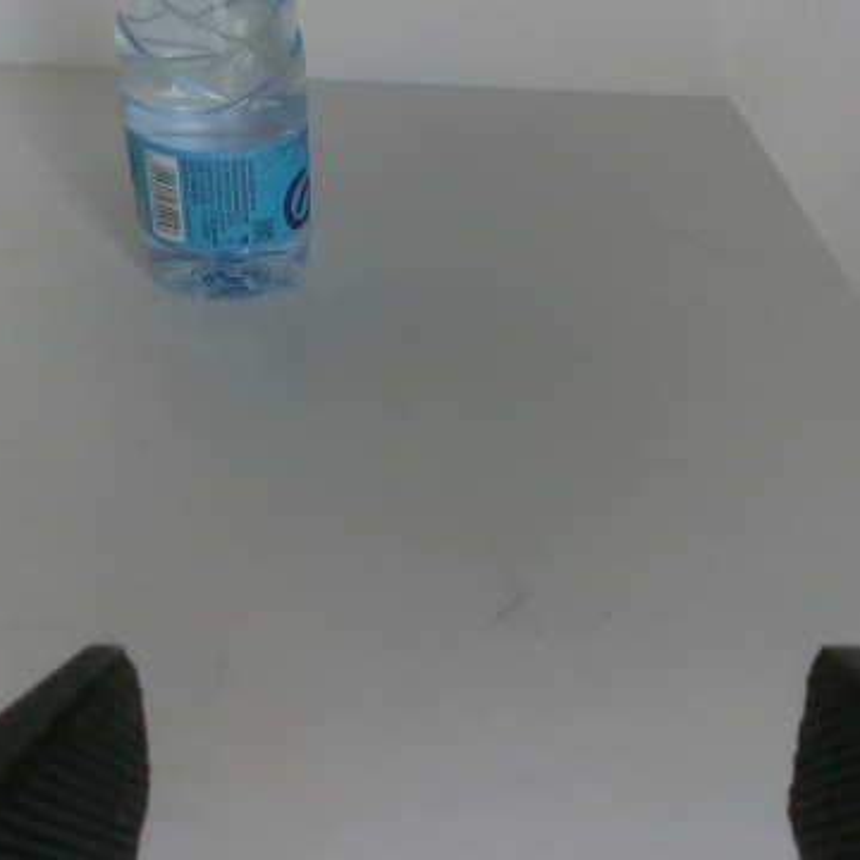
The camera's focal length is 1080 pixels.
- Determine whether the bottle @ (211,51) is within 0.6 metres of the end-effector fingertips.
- yes
